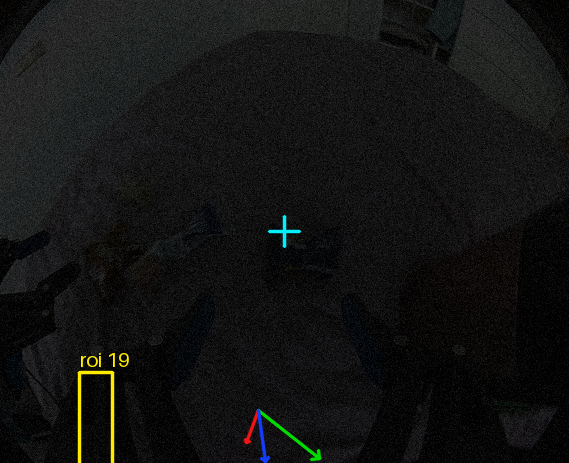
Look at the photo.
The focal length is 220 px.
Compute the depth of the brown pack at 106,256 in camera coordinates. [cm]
18.1 centimeters
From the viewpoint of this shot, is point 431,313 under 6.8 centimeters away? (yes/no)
No
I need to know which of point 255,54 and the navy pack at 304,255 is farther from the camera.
Point 255,54
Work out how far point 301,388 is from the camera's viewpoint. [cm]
16.0 centimeters
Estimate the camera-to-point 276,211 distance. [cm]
23.2 centimeters
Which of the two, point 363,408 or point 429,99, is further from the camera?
Point 429,99
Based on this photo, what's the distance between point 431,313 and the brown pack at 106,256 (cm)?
32.3 centimeters
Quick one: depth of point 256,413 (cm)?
14.9 centimeters
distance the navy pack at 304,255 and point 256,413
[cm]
15.3 centimeters
